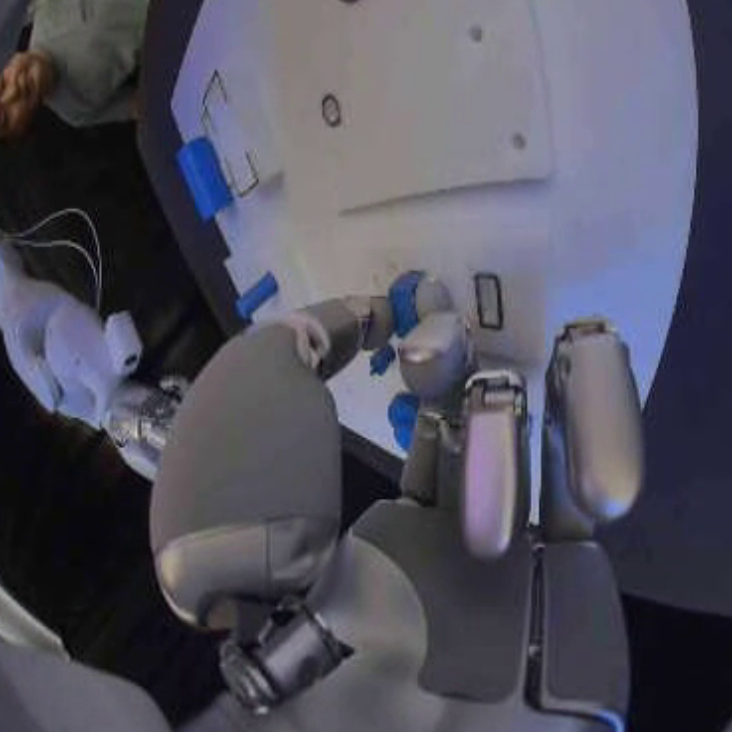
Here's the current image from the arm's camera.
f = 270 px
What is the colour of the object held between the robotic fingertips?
Blue
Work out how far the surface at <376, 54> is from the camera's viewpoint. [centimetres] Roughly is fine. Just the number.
7
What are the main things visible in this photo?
Robotic hand, white board, small objects, another robotic arm, part of a person
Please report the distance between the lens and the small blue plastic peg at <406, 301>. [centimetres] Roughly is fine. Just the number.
12
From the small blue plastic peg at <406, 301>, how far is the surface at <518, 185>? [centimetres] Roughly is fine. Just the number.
6
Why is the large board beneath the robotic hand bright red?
The large board is not bright red; it is whitish.
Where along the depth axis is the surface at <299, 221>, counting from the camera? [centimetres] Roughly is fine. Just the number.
17
